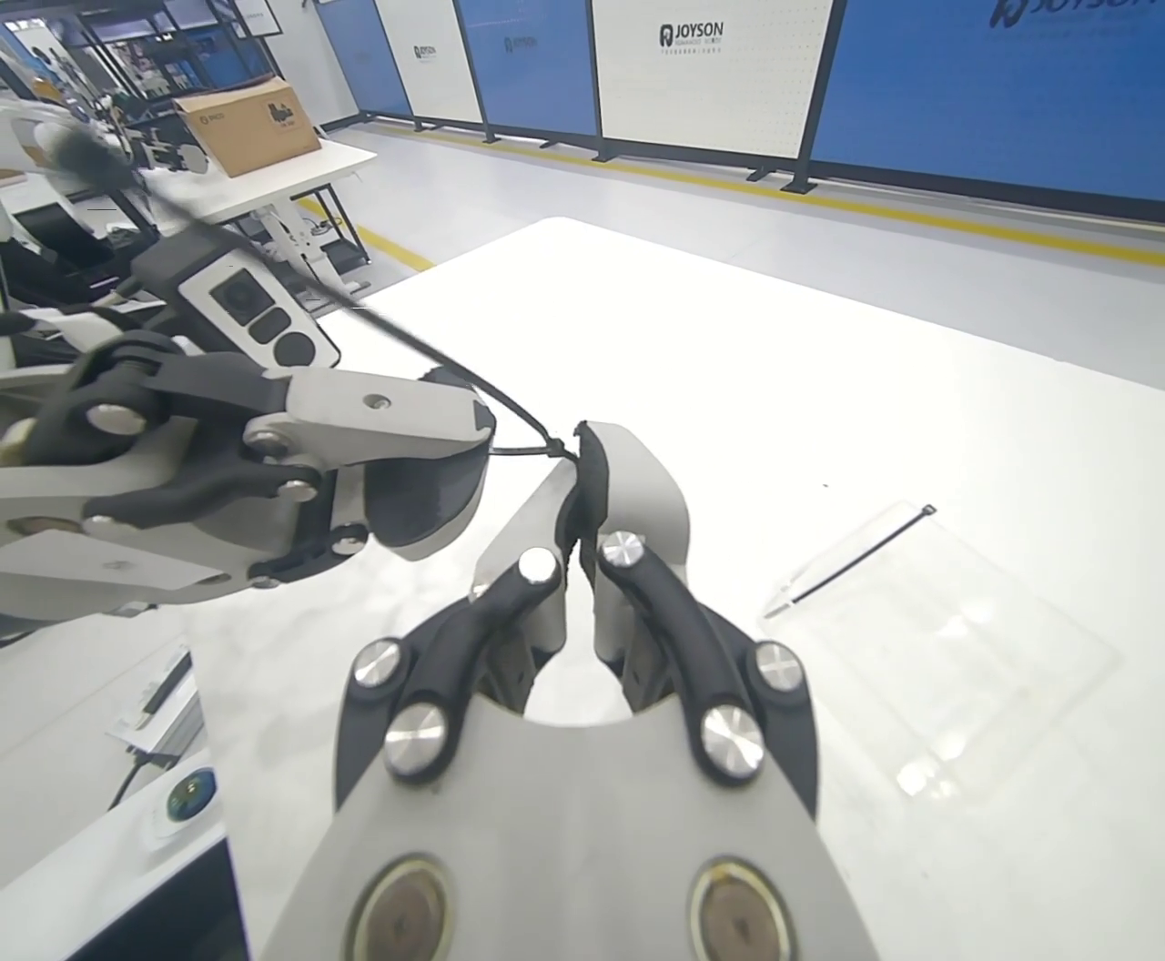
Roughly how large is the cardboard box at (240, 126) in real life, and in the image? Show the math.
Real size ≈ 30.2 cm
Edge pixels: (197, 140), (301, 107)
Size in pixels = sqrt((301 - 197)^2 + (140 - 107)^2) = 109 px
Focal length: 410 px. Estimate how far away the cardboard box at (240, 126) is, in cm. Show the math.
Distance = focal length * real size / size in pixels = 410 * 30.2 / 109 = 113.6 cm
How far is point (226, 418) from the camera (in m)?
0.10
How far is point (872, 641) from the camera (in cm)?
20.9
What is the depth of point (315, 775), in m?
0.20
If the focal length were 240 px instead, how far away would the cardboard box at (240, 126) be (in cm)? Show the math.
Distance = focal length * real size / size in pixels = 240 * 30.2 / 109 = 66.5 cm
